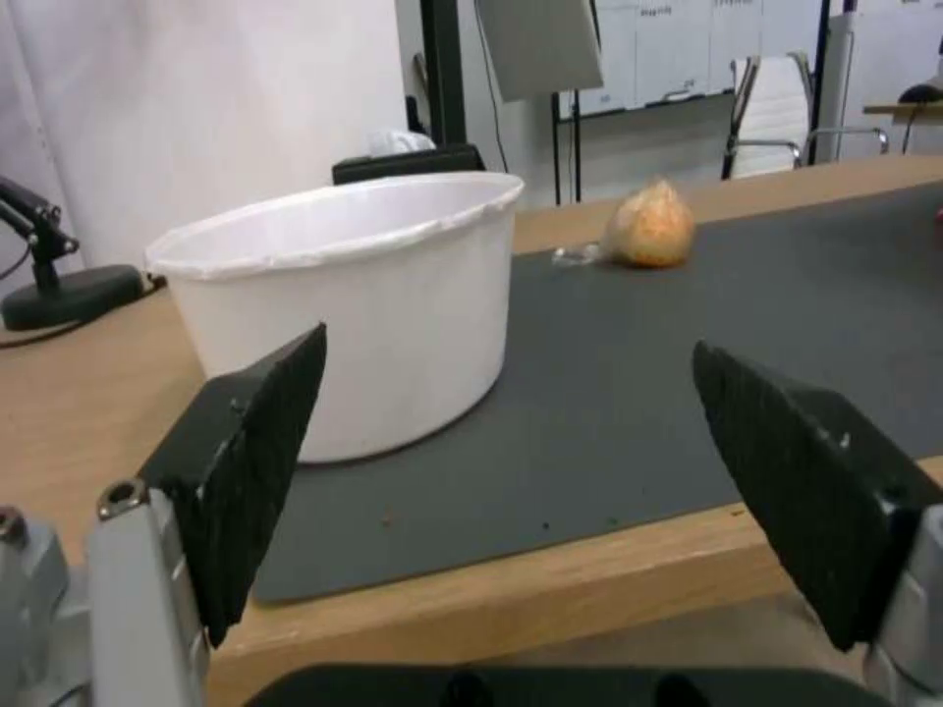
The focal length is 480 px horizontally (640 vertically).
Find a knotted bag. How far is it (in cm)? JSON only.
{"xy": [647, 227], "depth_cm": 44.8}
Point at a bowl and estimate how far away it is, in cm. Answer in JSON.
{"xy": [345, 296], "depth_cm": 21.4}
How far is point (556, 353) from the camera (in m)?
0.33
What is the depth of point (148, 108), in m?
0.72
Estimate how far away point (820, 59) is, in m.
2.87
